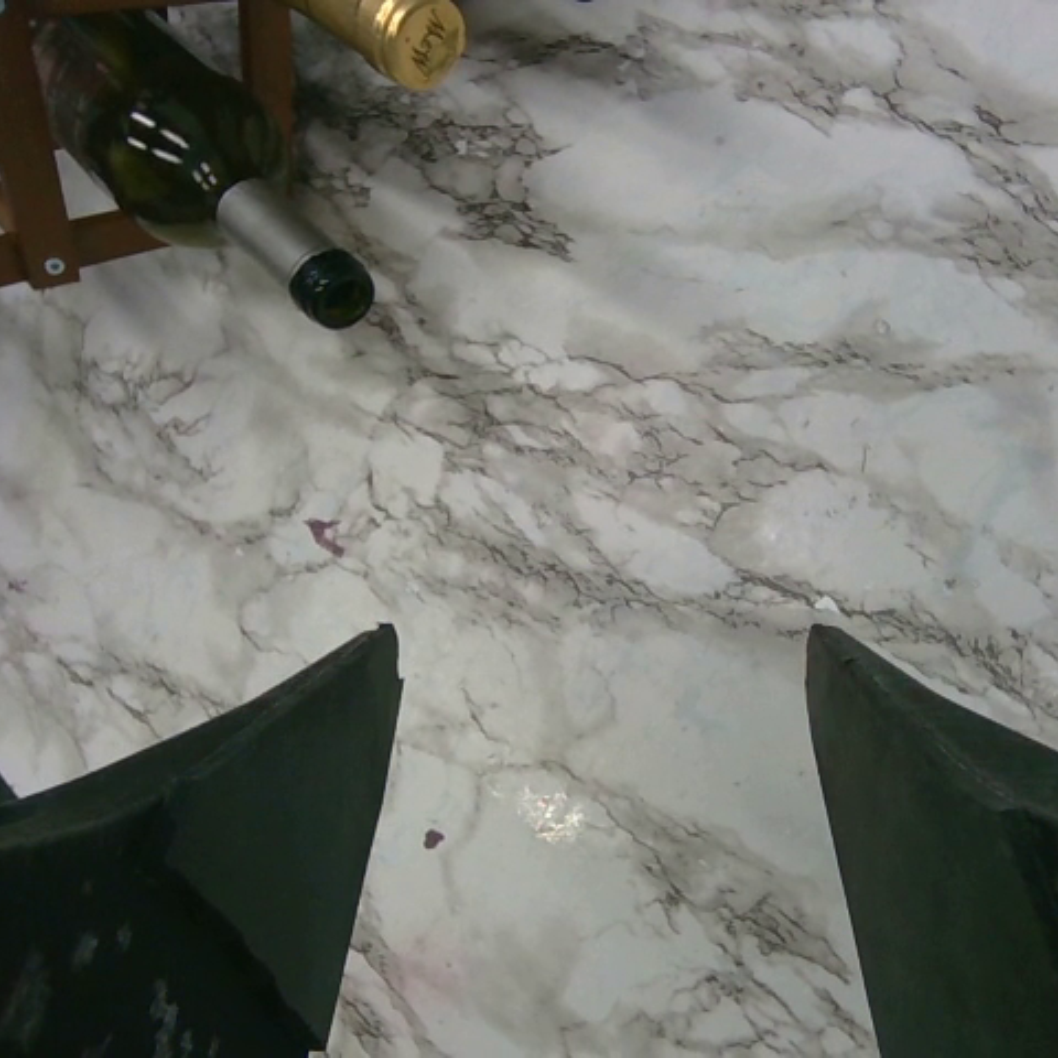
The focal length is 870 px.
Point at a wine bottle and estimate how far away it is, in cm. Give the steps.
Position in the image: (188, 153)
Endpoints: (144, 225), (263, 110)
Size in the image = √((263 - 144)² + (225 - 110)²) = 165 px
Physical size ≈ 6.9 cm
Depth = focal length × physical size / size in the image = 870 × 6.9 / 165 = 36.4 cm
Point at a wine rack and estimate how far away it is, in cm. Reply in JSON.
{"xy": [45, 247], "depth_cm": 36.6}
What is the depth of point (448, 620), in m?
0.374
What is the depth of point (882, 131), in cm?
35.0
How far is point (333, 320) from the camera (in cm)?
32.7
